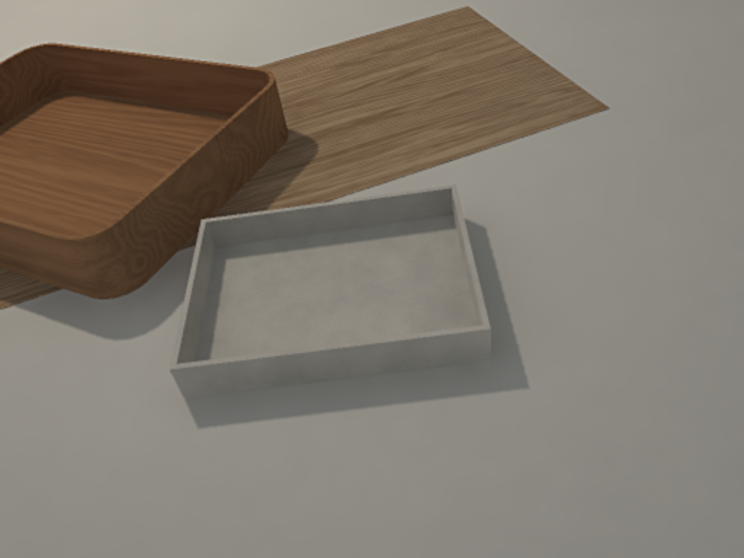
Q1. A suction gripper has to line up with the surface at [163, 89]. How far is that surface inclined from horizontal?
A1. About 90 deg.

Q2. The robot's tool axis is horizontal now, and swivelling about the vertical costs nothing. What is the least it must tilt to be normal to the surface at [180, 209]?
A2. About 0 deg.

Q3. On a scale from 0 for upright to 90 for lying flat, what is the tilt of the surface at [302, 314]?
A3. About 90 deg.

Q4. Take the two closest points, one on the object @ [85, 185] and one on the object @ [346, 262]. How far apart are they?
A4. About 2.0 cm.

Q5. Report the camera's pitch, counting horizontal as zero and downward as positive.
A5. About 42 deg.

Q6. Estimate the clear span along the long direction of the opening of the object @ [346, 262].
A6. About 15.1 cm.

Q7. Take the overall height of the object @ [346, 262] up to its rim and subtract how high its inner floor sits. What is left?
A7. About 2.0 cm.

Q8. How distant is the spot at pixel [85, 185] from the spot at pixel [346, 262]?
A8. About 22.9 cm.

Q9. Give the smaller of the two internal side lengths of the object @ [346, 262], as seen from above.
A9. About 11.4 cm.

